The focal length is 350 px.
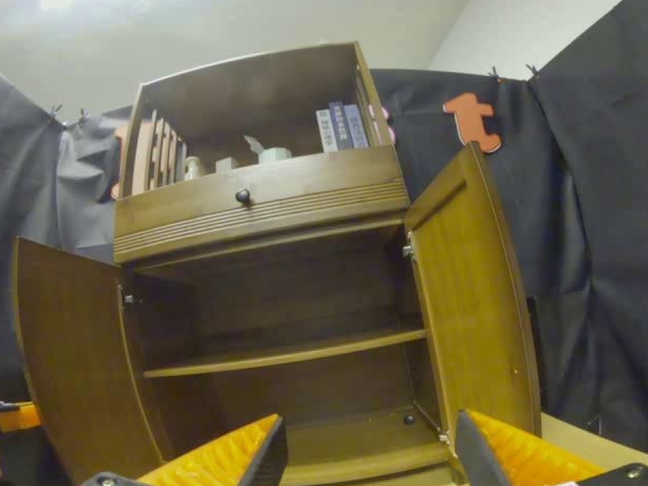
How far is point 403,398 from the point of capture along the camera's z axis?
0.86 meters

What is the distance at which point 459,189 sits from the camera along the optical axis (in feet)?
1.19

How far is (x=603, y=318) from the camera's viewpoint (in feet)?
2.68

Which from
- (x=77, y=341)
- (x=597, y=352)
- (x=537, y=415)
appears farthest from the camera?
(x=597, y=352)

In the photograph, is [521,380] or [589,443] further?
[589,443]

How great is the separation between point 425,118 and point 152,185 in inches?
36.13

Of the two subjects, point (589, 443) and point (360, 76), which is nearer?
point (589, 443)

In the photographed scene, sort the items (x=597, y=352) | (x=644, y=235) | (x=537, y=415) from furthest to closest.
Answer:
1. (x=597, y=352)
2. (x=644, y=235)
3. (x=537, y=415)

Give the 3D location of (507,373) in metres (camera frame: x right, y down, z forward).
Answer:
(0.194, 0.155, 0.295)

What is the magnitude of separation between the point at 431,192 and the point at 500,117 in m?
0.96

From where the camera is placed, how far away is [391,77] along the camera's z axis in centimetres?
115.6

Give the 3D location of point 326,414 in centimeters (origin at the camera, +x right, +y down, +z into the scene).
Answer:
(-0.6, 55.4, 85.3)

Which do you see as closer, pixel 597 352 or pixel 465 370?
pixel 465 370

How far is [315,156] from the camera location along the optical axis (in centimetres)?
59.8

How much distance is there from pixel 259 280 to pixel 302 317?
0.535 ft

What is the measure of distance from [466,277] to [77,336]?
0.58m

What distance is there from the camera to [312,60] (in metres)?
0.79

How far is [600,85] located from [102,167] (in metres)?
1.74

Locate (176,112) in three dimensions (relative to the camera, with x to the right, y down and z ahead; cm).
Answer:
(-44.3, -44.2, 86.4)

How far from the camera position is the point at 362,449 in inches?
25.14

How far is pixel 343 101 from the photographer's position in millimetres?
943

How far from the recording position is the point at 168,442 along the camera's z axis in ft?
1.73

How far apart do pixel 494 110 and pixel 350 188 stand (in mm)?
942
